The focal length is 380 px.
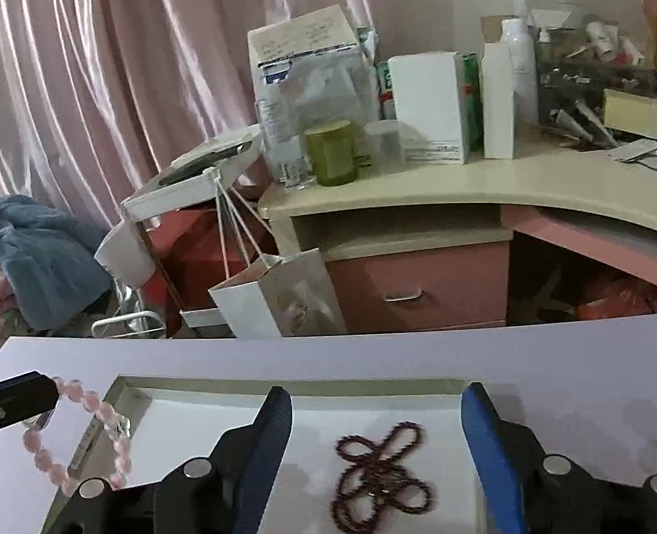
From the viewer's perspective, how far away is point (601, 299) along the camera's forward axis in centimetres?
69.1

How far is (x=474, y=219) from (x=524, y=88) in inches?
12.90

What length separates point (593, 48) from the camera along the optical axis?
57.0cm

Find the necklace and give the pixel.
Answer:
(384, 478)

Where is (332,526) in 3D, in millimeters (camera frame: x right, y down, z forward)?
(-2, 146, 179)

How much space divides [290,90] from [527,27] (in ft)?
1.61

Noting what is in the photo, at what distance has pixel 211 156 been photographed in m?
0.64

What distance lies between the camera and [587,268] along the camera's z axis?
0.73 meters

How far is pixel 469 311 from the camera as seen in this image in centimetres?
67.9

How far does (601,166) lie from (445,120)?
0.28m

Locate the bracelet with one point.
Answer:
(70, 451)

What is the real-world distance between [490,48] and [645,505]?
613 mm

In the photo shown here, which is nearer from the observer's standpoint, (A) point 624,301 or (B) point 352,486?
(B) point 352,486

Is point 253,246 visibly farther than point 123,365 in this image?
Yes

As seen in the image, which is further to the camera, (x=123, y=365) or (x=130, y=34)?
(x=130, y=34)

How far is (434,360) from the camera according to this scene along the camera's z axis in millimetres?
265

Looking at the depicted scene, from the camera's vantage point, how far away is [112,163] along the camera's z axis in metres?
0.96

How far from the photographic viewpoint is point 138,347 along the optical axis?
37.7cm

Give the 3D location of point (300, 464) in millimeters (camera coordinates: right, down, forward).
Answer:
(-21, 125, 220)
